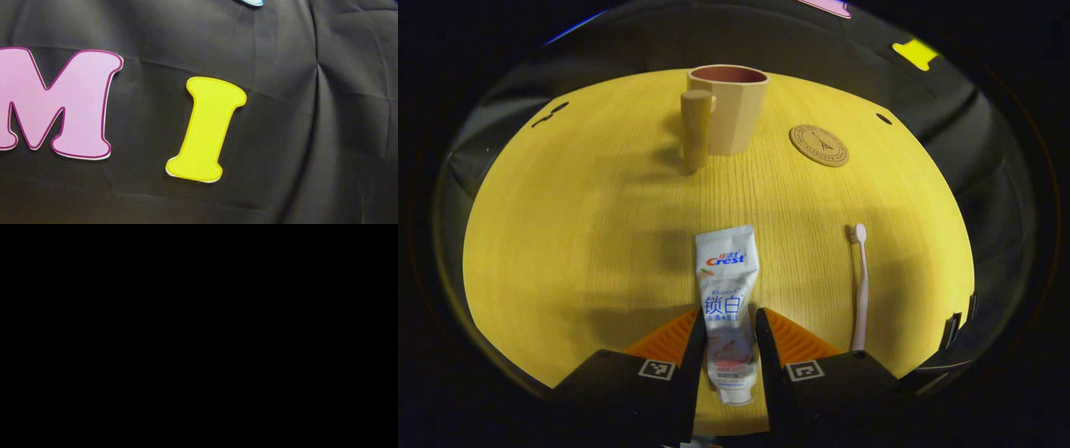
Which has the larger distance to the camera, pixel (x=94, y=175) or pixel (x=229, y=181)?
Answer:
pixel (x=229, y=181)
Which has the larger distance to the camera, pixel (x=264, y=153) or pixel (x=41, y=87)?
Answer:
pixel (x=264, y=153)
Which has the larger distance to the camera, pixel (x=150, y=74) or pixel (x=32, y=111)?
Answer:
pixel (x=150, y=74)
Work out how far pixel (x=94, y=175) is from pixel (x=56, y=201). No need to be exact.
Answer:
~139 mm
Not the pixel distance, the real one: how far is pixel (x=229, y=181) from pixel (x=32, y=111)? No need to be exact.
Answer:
~570 mm
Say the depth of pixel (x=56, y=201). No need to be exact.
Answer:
~492 mm
